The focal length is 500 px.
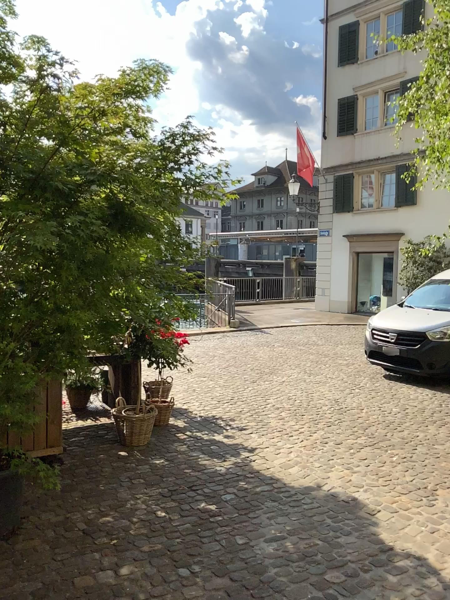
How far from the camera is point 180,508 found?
10.8ft

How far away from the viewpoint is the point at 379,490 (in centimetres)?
359

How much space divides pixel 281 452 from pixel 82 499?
5.79ft

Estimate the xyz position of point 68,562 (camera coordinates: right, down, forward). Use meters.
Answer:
(-0.84, 1.40, 2.64)

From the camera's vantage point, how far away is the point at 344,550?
2.79 meters

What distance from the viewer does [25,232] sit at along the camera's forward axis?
239 cm

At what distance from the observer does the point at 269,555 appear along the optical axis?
273 cm

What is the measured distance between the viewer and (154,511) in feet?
10.7

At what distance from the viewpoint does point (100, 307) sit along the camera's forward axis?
124 inches

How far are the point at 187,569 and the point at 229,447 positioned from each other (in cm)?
193

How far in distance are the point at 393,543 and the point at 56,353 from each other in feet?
7.57

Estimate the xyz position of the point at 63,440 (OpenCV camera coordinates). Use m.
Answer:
(-1.52, 1.33, 4.66)

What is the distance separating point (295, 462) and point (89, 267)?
239 centimetres

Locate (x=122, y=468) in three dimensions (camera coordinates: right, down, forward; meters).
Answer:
(-0.83, 1.36, 3.97)

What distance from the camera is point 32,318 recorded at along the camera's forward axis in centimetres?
290

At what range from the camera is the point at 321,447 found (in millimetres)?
4457
